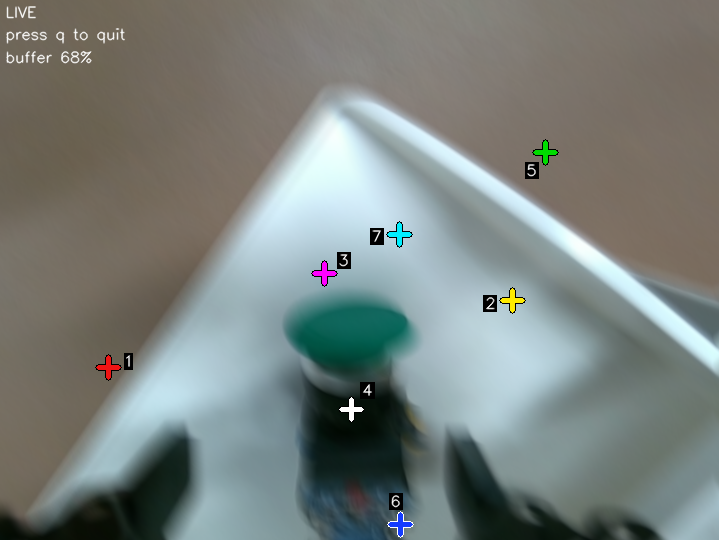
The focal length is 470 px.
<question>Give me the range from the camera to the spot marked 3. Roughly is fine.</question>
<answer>Approximately 170 mm</answer>
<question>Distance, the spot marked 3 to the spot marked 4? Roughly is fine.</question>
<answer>Approximately 48 mm</answer>
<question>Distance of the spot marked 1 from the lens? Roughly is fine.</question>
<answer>Approximately 251 mm</answer>
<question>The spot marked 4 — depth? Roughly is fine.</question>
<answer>Approximately 152 mm</answer>
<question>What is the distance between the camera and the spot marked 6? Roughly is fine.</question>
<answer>Approximately 157 mm</answer>
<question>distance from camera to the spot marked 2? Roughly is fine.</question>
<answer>Approximately 174 mm</answer>
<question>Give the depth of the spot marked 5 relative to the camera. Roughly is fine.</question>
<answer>Approximately 236 mm</answer>
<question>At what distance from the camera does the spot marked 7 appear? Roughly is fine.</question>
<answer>Approximately 168 mm</answer>
